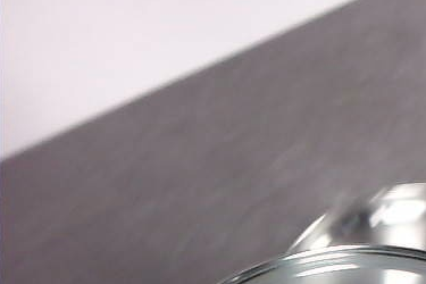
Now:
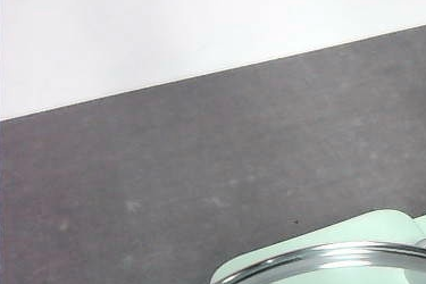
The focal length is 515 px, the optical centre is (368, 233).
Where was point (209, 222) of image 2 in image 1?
out of view
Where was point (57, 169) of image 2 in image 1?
out of view
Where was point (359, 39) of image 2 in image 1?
[133, 100]
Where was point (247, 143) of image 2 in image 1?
out of view
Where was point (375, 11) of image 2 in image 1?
[142, 64]
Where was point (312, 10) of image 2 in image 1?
[52, 83]
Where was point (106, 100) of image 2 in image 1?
out of view
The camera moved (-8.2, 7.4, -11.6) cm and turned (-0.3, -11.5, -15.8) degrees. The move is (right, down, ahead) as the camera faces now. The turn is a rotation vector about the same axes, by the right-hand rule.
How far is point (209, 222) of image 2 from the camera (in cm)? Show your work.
Same point in image 1: out of view, so can't triangulate
Depth ≈ 51.3 cm
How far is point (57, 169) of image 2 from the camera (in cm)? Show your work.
Same point in image 1: out of view, so can't triangulate
Depth ≈ 54.9 cm
